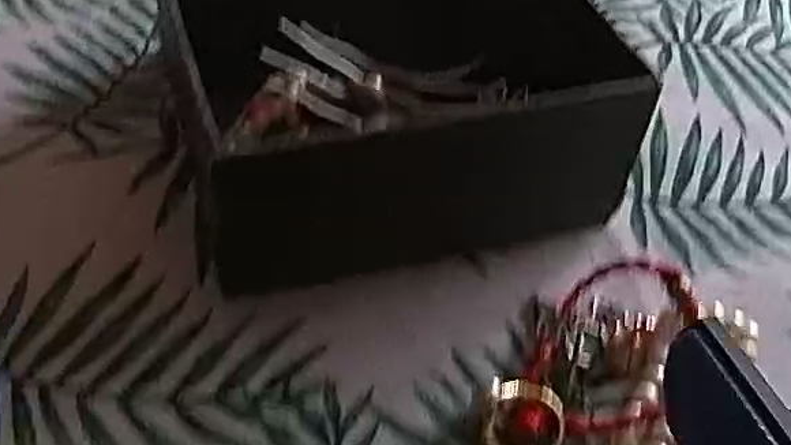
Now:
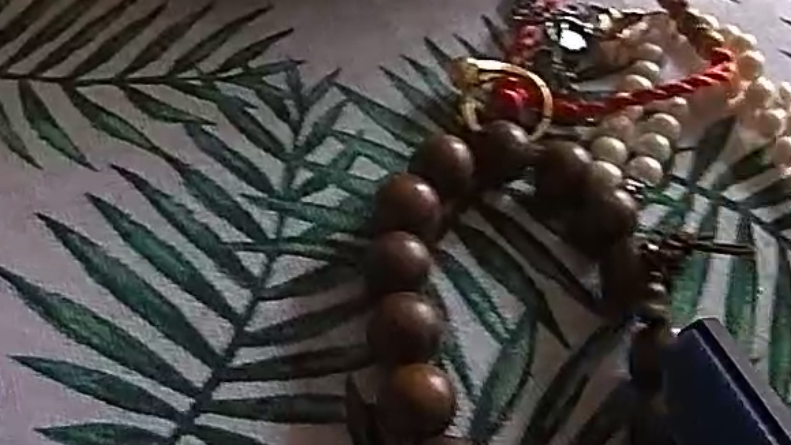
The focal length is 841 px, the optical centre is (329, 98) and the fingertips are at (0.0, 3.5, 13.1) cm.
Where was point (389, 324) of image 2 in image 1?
out of view
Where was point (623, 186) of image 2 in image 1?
out of view
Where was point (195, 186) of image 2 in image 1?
out of view
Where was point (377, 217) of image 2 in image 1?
out of view
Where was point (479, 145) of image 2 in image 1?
out of view
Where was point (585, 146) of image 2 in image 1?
out of view
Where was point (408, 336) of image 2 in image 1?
out of view
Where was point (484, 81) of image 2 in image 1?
[505, 407]
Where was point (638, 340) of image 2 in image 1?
out of view
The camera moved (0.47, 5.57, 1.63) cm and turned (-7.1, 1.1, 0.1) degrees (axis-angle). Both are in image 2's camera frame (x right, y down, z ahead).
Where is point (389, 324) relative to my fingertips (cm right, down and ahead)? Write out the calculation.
Match in image 1: out of view, so can't triangulate
Depth ≈ 14.2 cm
Right of the camera = (x − centre x) × depth ÷ focal length = (389 − 329) × 14.2 ÷ 841 = 1.0 cm
Down from the camera = (y − centre y) × depth ÷ focal length = (324 − 98) × 14.2 ÷ 841 = 3.8 cm
Offset = (right, down, depth) − fingertips = (1.0, 3.8, 14.2) − (0.0, 3.5, 13.1) = (1.0, 0.3, 1.1) cm
Would the fingertips close on that exact spot? maybe
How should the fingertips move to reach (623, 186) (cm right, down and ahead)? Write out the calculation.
Match in image 1: out of view, so can't triangulate
Depth ≈ 16.9 cm
Right of the camera ≈ 6.2 cm
Down from the camera ≈ 1.8 cm
Offset = (right, down, depth) − fingertips = (6.2, 1.8, 16.9) − (0.0, 3.5, 13.1) = (6.2, -1.7, 3.8) cm
Would the fingertips close on that exact spot? no
